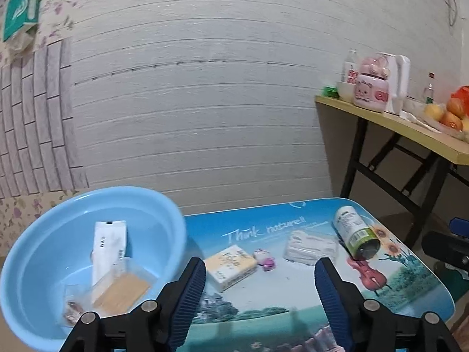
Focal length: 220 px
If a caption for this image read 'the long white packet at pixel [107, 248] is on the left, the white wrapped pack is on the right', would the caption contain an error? no
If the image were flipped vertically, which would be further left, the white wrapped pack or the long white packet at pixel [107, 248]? the long white packet
